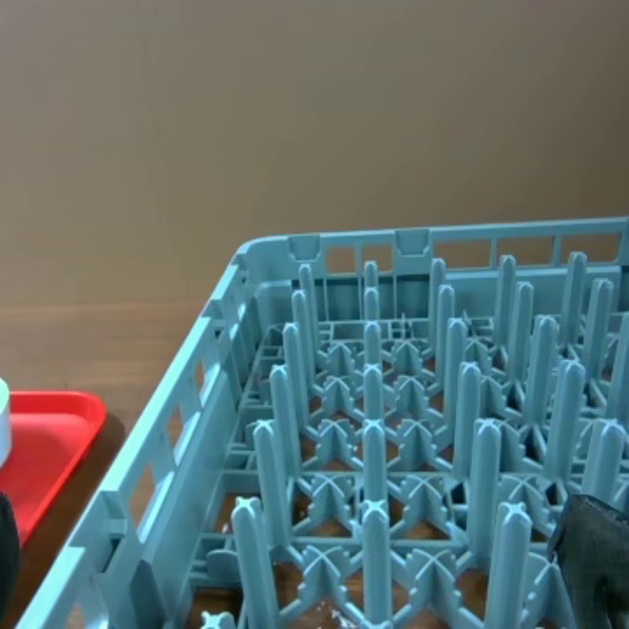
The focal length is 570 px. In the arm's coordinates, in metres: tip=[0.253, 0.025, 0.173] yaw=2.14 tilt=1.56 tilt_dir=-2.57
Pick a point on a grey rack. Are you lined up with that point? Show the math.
Grey rack: pixel (523, 402)
Where the gripper would land, going straight down: below the image
Offset right in the image ≈ 0.144 m
Offset up in the image ≈ 0.249 m
Image right, in the arm's axes = (cos(yaw), sin(yaw)) = (cos(2.14), sin(2.14)) = (-0.539, 0.842)
Image up, in the arm's axes = (-sin(yaw), cos(yaw)) = (-0.842, -0.539)
Move = offset right × image right + offset up × image up = 0.144 × (-0.539, 0.842) + 0.249 × (-0.842, -0.539) = (-0.287, -0.013) m
Target = tip + move = (0.253, 0.025) + (-0.287, -0.013) = (-0.034, 0.012) m
Length of the move = √((-0.287)² + (-0.013)²) = 0.287 m
Lined up (within 0.02 m)? 0.287 ≥ 0.02, so no
